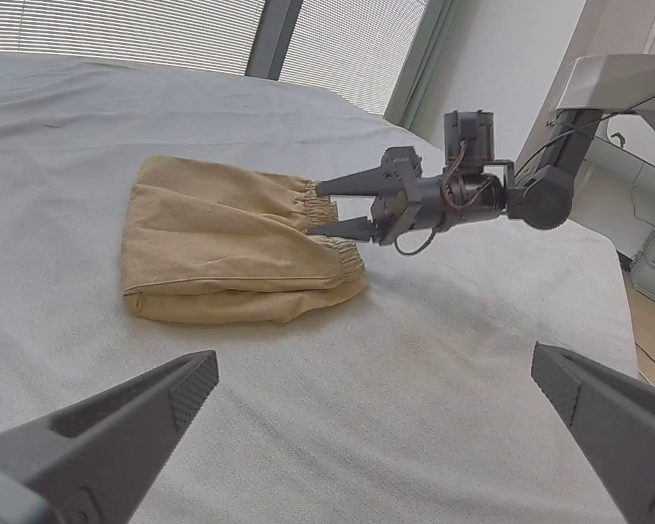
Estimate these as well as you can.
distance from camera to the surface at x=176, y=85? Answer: 80.6 centimetres
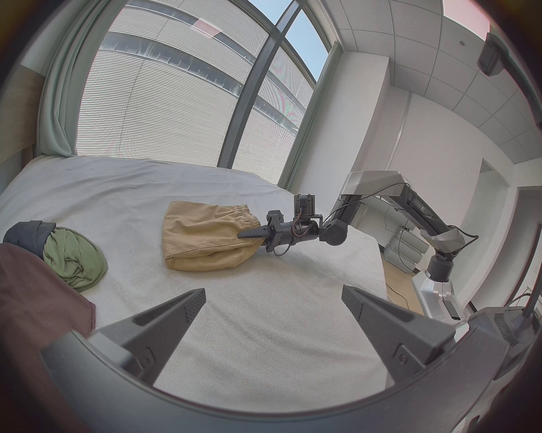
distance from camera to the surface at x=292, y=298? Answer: 27.8 centimetres
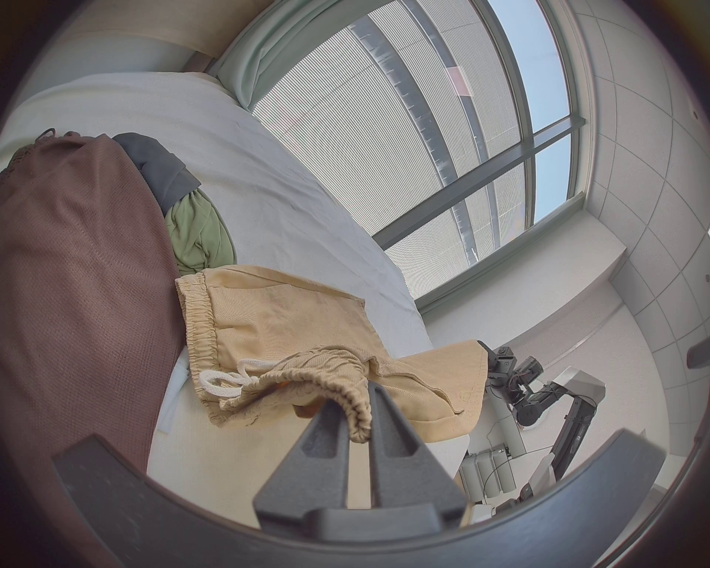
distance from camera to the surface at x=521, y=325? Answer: 151.7 centimetres
